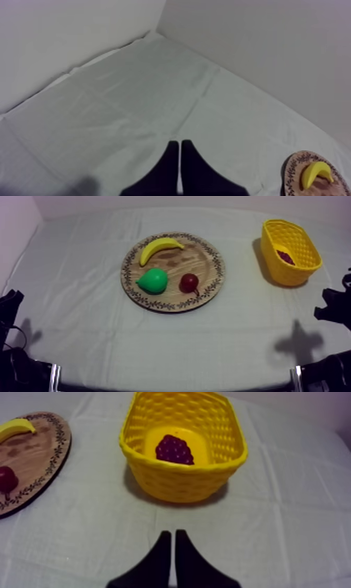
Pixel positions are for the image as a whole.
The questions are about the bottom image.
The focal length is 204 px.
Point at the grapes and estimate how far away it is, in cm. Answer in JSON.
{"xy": [175, 448], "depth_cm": 32.7}
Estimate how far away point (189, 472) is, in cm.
23.5
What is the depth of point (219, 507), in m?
0.329
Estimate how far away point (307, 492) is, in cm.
37.3
